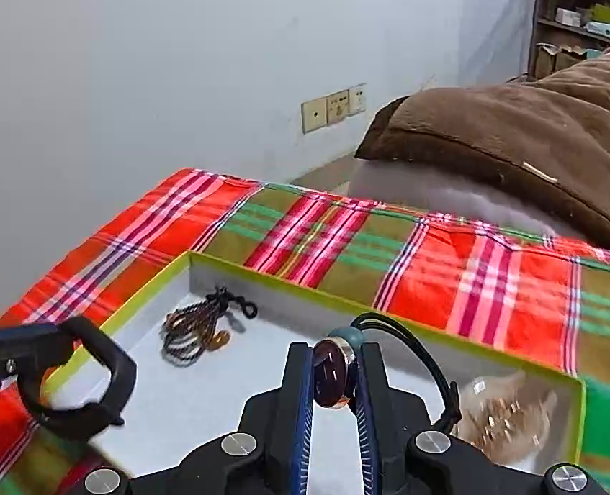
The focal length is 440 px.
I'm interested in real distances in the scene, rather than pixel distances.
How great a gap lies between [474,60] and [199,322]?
1.718 metres

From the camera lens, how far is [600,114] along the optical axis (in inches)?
19.80

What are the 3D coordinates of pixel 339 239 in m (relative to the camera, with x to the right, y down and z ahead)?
(0.028, -0.006, 0.355)

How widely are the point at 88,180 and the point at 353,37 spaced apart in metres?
0.808

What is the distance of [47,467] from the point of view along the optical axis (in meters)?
0.213

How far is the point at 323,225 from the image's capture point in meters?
0.370

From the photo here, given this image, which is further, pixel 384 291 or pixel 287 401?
pixel 384 291

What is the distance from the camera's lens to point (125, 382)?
0.547 feet

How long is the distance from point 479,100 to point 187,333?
43.1 cm

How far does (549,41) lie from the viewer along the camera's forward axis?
71.92 inches

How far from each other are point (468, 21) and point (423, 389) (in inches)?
64.72

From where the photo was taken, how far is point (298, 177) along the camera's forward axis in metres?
1.269

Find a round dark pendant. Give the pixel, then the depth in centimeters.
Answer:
[331, 376], 12.1 centimeters

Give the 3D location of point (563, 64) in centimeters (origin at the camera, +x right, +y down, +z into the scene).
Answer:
(127.8, -92.1, 180.1)

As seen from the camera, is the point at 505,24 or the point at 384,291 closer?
the point at 384,291

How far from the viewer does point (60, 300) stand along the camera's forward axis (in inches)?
12.94

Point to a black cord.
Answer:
(420,347)

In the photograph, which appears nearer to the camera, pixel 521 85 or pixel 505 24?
pixel 521 85

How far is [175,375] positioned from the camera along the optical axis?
0.878 ft
